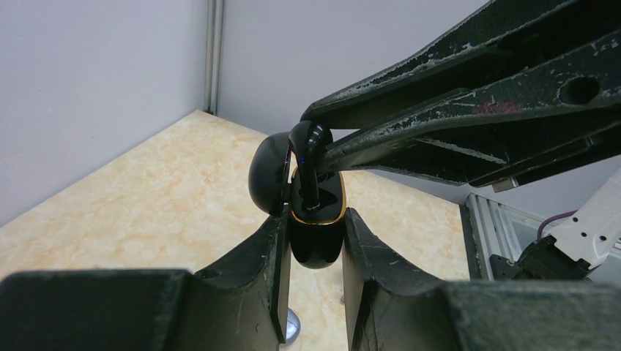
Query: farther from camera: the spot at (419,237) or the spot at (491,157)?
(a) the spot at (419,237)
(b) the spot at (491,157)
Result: a
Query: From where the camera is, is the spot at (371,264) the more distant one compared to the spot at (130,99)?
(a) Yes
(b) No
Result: b
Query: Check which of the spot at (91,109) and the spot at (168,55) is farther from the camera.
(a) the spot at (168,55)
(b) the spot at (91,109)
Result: a
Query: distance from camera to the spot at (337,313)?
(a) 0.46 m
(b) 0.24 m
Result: a
